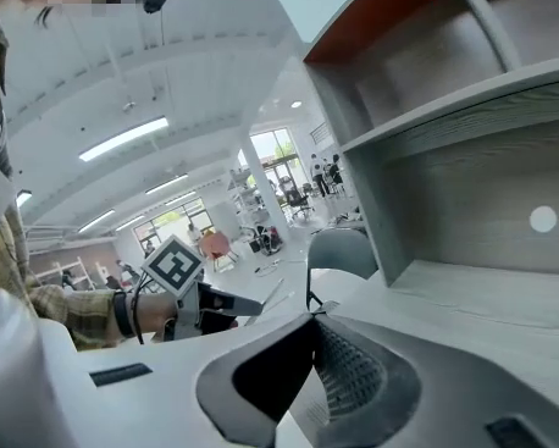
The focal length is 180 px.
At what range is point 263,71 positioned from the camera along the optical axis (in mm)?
2240

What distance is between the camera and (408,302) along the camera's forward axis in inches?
11.93

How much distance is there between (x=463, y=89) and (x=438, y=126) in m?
0.139

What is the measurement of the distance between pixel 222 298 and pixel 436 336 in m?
0.344

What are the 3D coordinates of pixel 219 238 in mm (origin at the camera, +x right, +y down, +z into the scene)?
(-1358, 327, 4135)

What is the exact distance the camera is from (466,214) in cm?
25.1

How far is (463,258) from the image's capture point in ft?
0.931

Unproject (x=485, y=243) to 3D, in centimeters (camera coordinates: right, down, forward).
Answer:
(41.0, 4.3, 22.9)

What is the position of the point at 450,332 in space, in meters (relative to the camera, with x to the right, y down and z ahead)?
(0.266, 0.182, 0.190)

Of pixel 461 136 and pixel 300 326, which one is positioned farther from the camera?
pixel 461 136

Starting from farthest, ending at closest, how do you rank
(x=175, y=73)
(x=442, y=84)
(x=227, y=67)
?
(x=227, y=67) → (x=175, y=73) → (x=442, y=84)

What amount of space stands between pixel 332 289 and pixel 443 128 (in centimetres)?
172.3

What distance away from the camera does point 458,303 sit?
0.733 ft

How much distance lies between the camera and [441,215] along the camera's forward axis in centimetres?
30.5

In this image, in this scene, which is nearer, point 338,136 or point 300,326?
point 300,326

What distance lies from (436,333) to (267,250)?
3548 millimetres

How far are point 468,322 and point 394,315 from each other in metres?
0.139

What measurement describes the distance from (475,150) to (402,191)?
0.188 m

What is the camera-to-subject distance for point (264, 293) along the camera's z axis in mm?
2388

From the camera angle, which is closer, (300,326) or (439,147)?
(300,326)

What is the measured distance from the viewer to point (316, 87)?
1.025 ft

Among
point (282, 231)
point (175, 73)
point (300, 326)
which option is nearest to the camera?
point (300, 326)

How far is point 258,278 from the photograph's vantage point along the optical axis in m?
2.910
